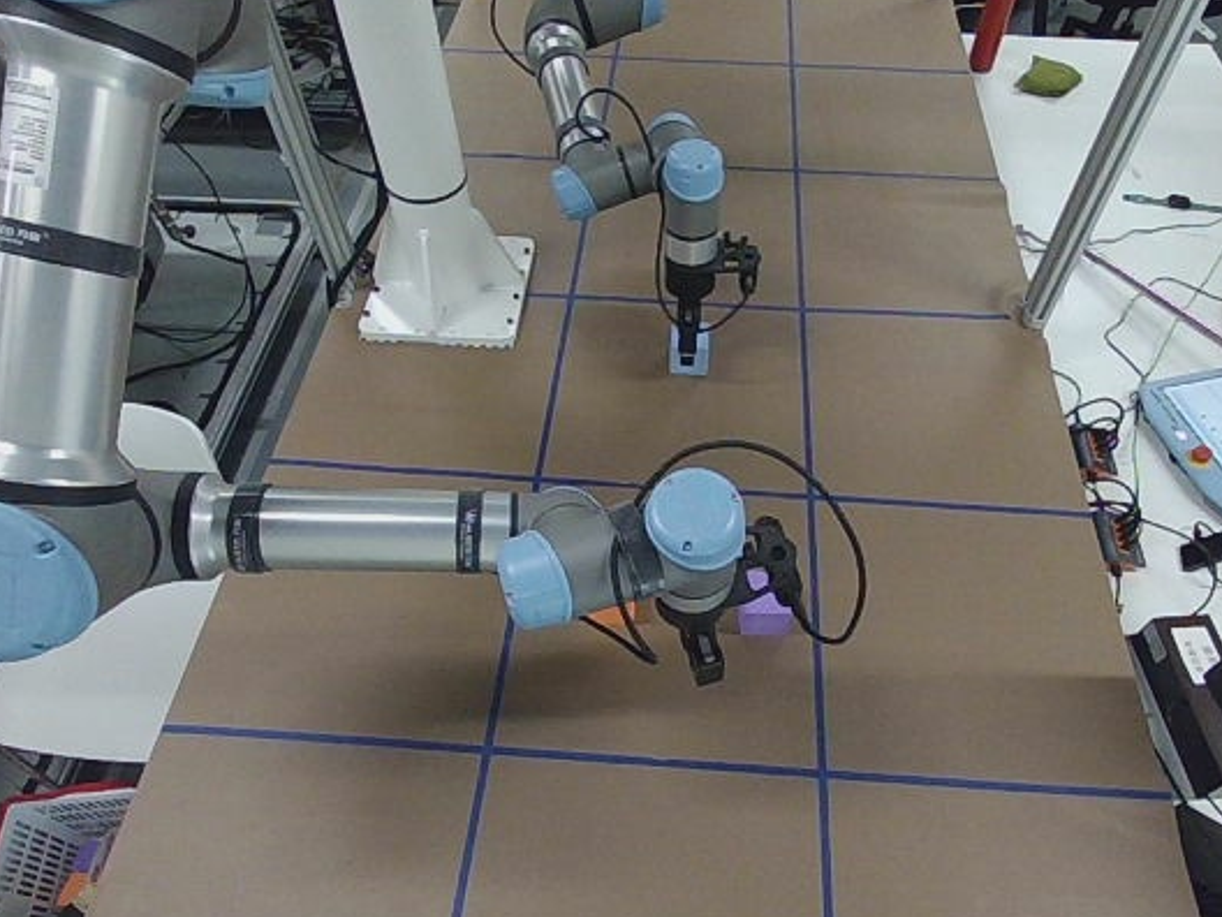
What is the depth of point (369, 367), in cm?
137.7
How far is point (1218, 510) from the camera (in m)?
1.33
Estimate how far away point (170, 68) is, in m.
0.55
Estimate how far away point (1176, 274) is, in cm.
167.0
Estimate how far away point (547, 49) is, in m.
1.32
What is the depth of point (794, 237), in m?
1.57
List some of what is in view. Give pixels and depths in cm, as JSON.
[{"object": "red bottle", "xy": [998, 10], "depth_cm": 198.3}, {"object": "small orange circuit board", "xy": [1095, 448], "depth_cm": 137.7}, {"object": "aluminium frame post", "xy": [1123, 147], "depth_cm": 115.1}, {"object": "white perforated basket", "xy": [47, 846], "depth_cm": 165.7}, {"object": "green cloth pouch", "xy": [1044, 77], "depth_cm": 204.1}]
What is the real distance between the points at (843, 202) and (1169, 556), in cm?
85.1
